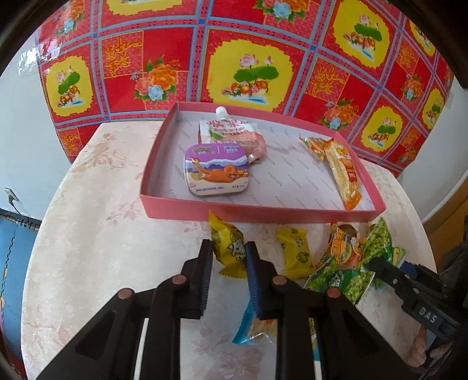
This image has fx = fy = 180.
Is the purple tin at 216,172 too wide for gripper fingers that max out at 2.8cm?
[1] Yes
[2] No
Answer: 1
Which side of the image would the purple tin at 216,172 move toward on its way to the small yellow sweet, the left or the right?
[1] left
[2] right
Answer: 2
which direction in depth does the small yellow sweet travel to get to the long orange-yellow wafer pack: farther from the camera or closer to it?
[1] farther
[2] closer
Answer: 1
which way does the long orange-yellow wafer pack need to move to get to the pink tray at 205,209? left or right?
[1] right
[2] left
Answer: 2
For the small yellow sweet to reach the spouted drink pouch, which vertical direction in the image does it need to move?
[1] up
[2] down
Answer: 1
